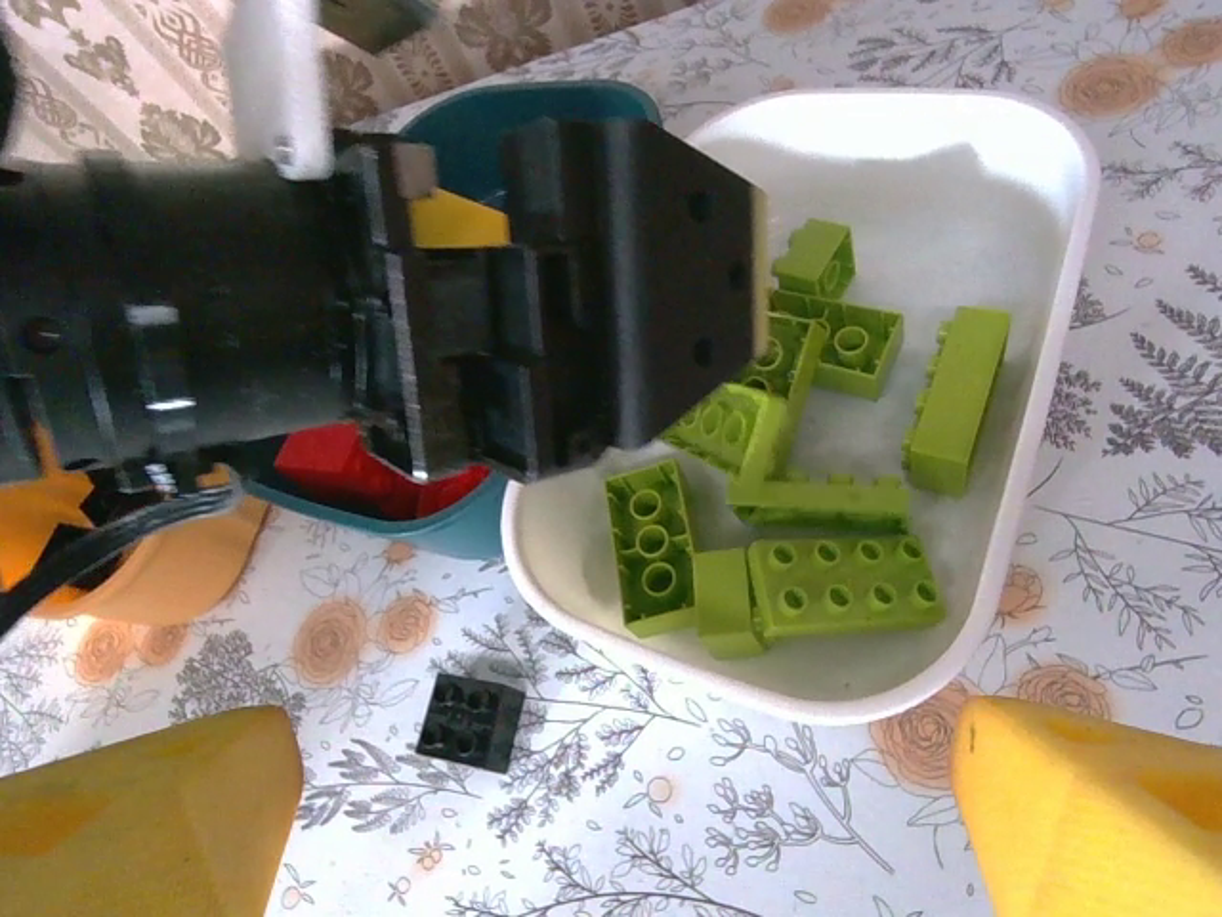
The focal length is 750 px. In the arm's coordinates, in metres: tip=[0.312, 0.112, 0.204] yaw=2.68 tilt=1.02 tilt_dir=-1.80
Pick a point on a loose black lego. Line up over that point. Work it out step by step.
Loose black lego: pixel (470, 721)
Spot straight below the gripper: (821, 837)
Offset right in the picture ~ -0.123 m
Offset up in the picture ~ 0.044 m
Picture right, in the arm's axes = (cos(yaw), sin(yaw)) = (cos(2.68), sin(2.68)) = (-0.895, 0.445)
Picture up, in the arm's axes = (-sin(yaw), cos(yaw)) = (-0.445, -0.895)
Move = offset right * picture right + offset up * picture up = -0.123 * (-0.895, 0.445) + 0.044 * (-0.445, -0.895) = (0.091, -0.094) m
New position = tip + move = (0.312, 0.112) + (0.091, -0.094) = (0.403, 0.018) m
Distance to move = sqrt(0.091**2 + (-0.094)**2) = 0.131 m
Lined up before the move (within 0.02 m)? 0.131 >= 0.02, so no
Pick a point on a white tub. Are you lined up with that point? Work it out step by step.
White tub: pixel (1022, 172)
Spot straight below the gripper: (821, 837)
Offset right in the picture ~ 0.117 m
Offset up in the picture ~ 0.222 m
Picture right, in the arm's axes = (cos(yaw), sin(yaw)) = (cos(2.68), sin(2.68)) = (-0.895, 0.445)
Picture up, in the arm's axes = (-sin(yaw), cos(yaw)) = (-0.445, -0.895)
Move = offset right * picture right + offset up * picture up = 0.117 * (-0.895, 0.445) + 0.222 * (-0.445, -0.895) = (-0.204, -0.147) m
New position = tip + move = (0.312, 0.112) + (-0.204, -0.147) = (0.108, -0.035) m
Distance to move = sqrt((-0.204)**2 + (-0.147)**2) = 0.251 m
Lined up (within 0.02 m)? 0.251 >= 0.02, so no
